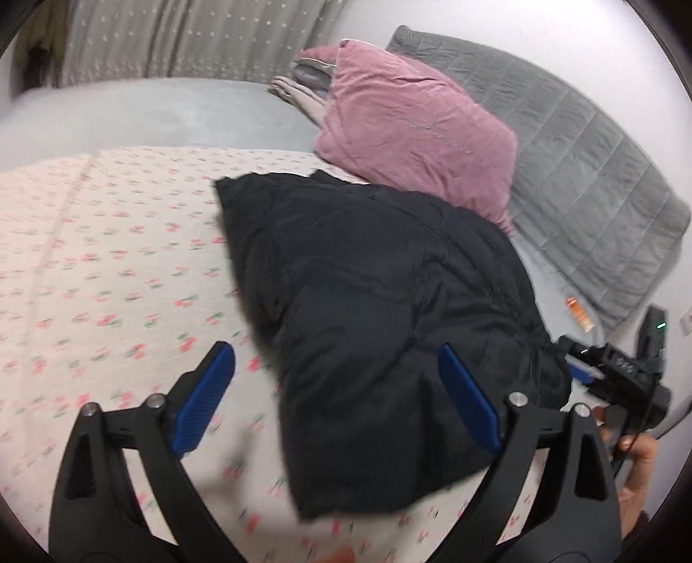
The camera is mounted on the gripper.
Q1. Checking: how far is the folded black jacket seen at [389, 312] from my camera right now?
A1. 166 mm

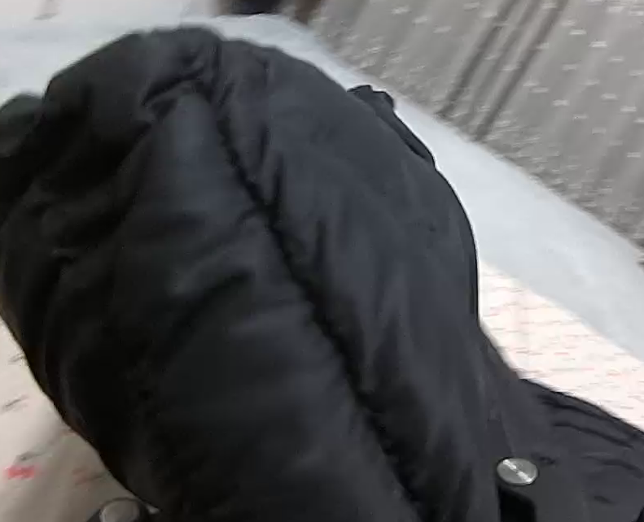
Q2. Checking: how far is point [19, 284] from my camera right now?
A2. 74 mm

